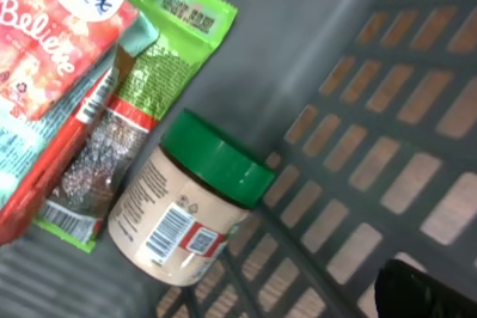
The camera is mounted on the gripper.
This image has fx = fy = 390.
### Pulling the basket at x=387, y=63 toward the side edge of the photo it's closest to: right or left?
a) right b) left
a) right

### Would taping a card over the left half of the image leave the basket at x=387, y=63 mostly uncovered?
a) no b) yes
b) yes

